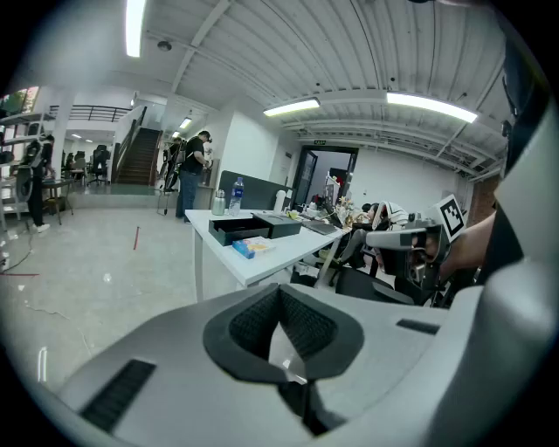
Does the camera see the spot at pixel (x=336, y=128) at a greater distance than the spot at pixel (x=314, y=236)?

Yes

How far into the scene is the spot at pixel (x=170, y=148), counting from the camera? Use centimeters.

259

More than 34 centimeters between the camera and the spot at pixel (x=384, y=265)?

No

